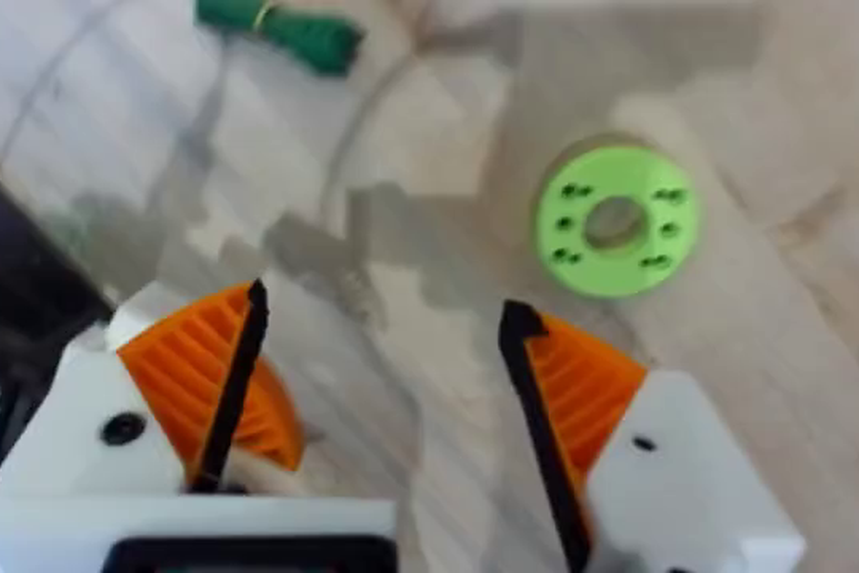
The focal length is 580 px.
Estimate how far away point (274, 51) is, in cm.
35.6
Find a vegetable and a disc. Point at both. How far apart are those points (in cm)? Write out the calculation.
Vegetable: pixel (282, 26), depth ~ 32.8 cm
Disc: pixel (614, 218), depth ~ 35.0 cm
Offset across the image ~ 22.3 cm
Depth offset = 35.0 - 32.8 = 2.2 cm
Total distance = sqrt(offset across the image**2 + depth offset**2) = sqrt(22.3**2 + 2.2**2) = 22.4 cm
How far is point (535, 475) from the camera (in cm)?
42.2
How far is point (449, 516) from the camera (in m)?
0.448
